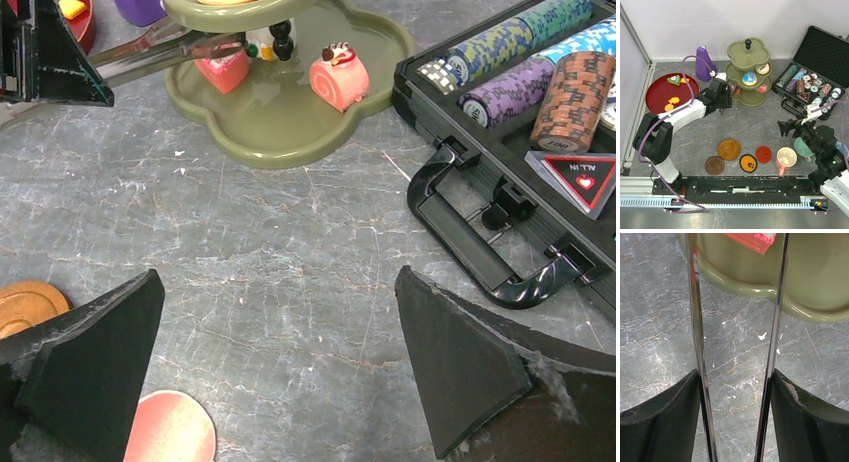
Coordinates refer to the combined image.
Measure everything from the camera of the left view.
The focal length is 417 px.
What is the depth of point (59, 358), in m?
0.08
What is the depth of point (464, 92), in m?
0.36
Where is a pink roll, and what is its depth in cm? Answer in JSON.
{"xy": [338, 77], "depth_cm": 39.6}
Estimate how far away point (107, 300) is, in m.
0.11
